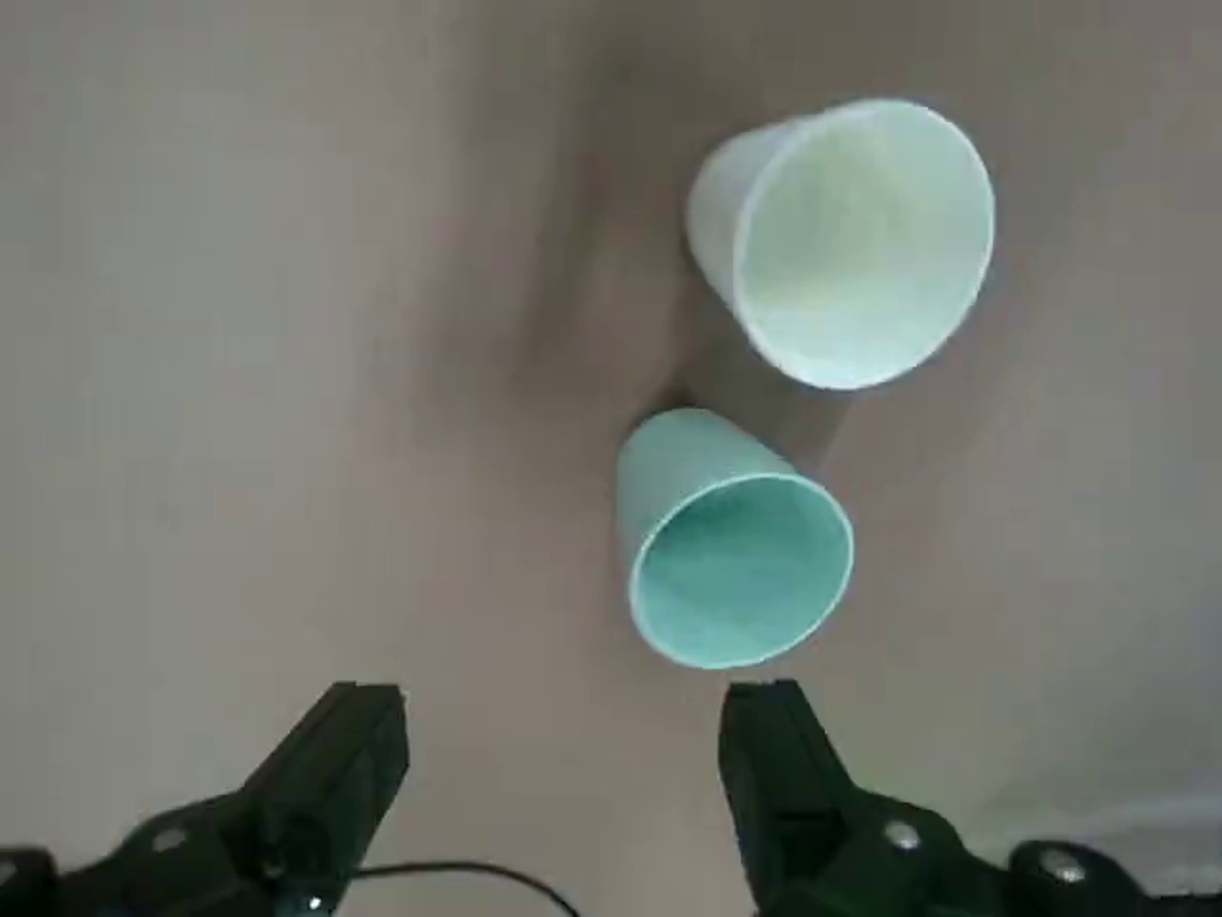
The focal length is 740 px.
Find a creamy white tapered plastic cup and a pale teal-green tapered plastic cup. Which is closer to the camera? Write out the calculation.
Creamy white tapered plastic cup: pixel (842, 220), depth: about 27.0 cm
Pale teal-green tapered plastic cup: pixel (736, 543), depth: about 30.0 cm
Compare the depths: 27.0 < 30.0
Answer: creamy white tapered plastic cup
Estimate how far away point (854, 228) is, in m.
0.266
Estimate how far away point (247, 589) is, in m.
0.302
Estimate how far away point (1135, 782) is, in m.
0.492
